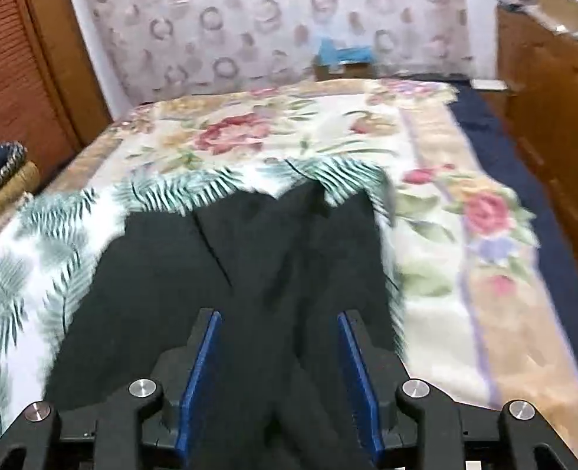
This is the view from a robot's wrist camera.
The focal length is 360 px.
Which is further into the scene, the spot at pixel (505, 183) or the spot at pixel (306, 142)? spot at pixel (306, 142)
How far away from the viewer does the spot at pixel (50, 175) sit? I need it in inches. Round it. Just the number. 45
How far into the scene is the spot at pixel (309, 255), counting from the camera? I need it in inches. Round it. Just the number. 11
